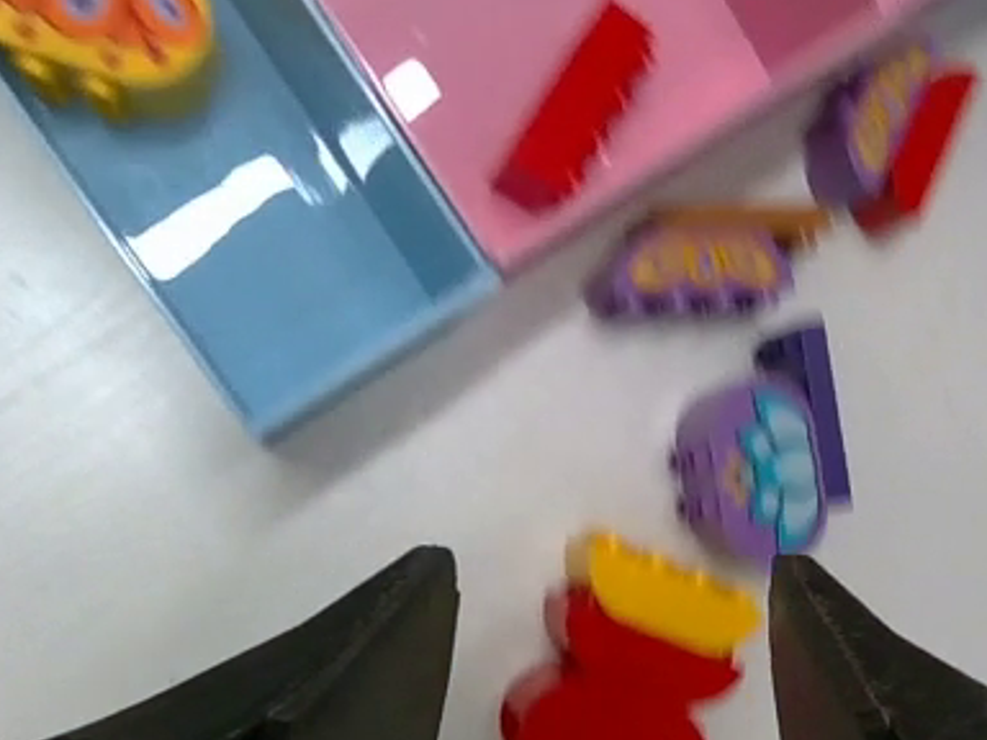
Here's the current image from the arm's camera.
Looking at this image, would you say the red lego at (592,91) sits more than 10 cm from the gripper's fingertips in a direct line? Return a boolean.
true
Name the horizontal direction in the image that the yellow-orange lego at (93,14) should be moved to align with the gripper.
right
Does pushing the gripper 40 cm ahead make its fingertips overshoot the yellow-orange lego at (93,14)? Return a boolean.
true
